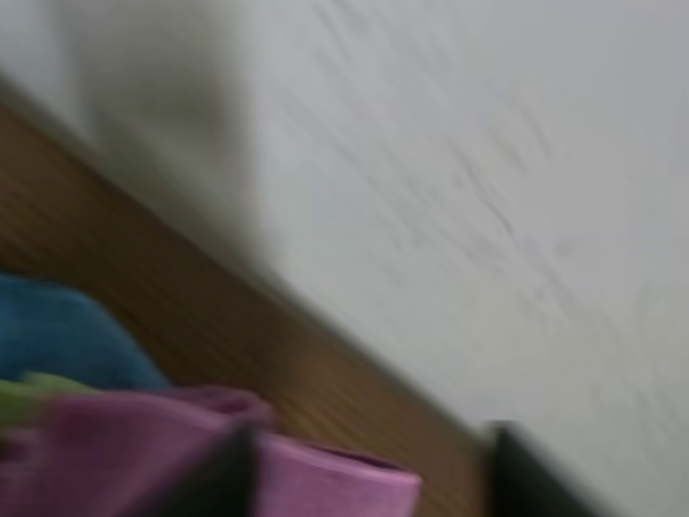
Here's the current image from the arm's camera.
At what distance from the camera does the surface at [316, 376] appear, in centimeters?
approx. 35.5 cm
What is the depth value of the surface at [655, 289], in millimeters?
approx. 296 mm
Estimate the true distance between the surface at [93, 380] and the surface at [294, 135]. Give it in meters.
approx. 0.146 m
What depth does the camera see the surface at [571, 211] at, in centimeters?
approx. 26.6 cm
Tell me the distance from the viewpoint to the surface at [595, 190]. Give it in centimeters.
approx. 25.2 cm
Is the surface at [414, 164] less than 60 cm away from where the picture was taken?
yes
